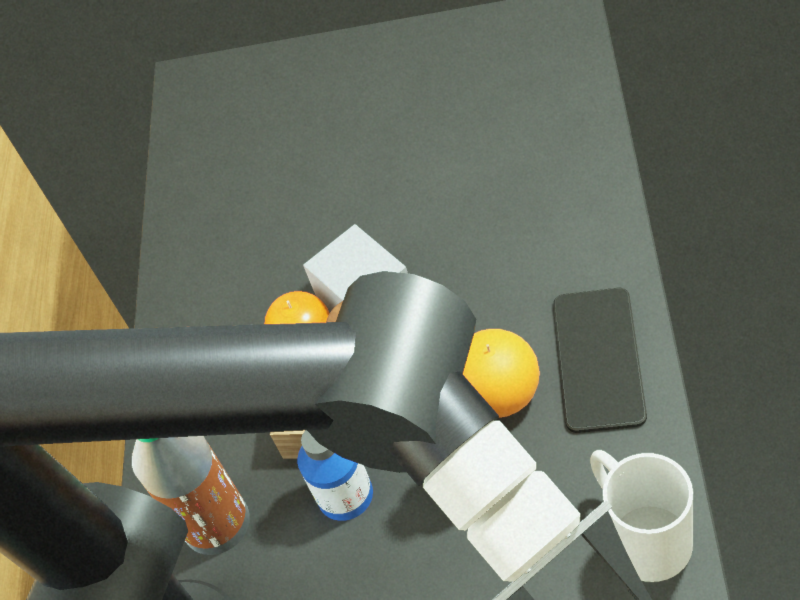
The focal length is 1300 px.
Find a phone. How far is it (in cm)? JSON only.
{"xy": [599, 361], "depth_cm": 124.7}
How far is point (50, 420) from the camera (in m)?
0.803
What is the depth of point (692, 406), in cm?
210.4
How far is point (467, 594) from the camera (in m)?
1.146
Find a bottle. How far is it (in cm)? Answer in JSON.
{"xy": [334, 480], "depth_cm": 114.8}
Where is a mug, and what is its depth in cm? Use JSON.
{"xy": [649, 506], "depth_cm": 115.8}
